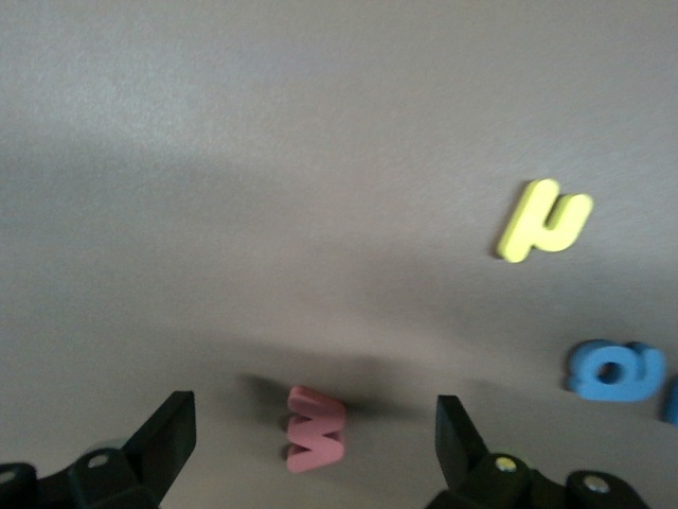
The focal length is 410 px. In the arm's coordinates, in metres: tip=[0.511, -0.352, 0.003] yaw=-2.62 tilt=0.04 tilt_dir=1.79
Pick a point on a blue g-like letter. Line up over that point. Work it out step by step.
Blue g-like letter: at (614, 369)
Spot straight below the gripper: (317, 407)
Offset right in the picture ~ 0.124 m
Offset up in the picture ~ 0.013 m
Picture right, in the arm's axes = (cos(yaw), sin(yaw)) = (cos(-2.62), sin(-2.62)) = (-0.867, -0.498)
Picture up, in the arm's axes = (-sin(yaw), cos(yaw)) = (0.498, -0.867)
Move = offset right * picture right + offset up * picture up = 0.124 * (-0.867, -0.498) + 0.013 * (0.498, -0.867) = (-0.101, -0.073) m
Goal = tip + move = (0.511, -0.352) + (-0.101, -0.073) = (0.410, -0.425) m
Distance to move = sqrt((-0.101)**2 + (-0.073)**2) = 0.125 m
Lined up before moving (within 0.02 m)? 0.125 >= 0.02, so no
